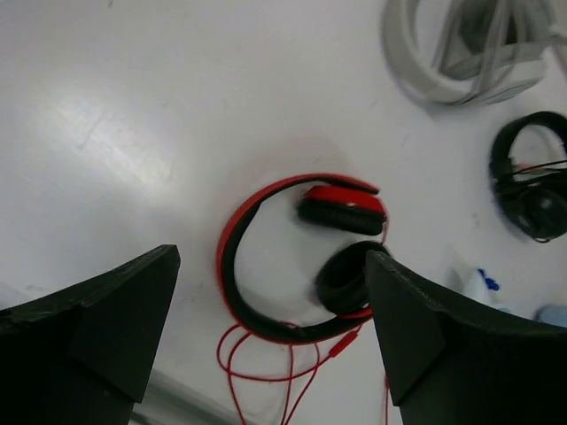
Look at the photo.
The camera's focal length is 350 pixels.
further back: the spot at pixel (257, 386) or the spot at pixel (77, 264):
The spot at pixel (257, 386)
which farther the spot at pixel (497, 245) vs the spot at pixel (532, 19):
The spot at pixel (497, 245)
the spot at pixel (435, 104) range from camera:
45.7cm
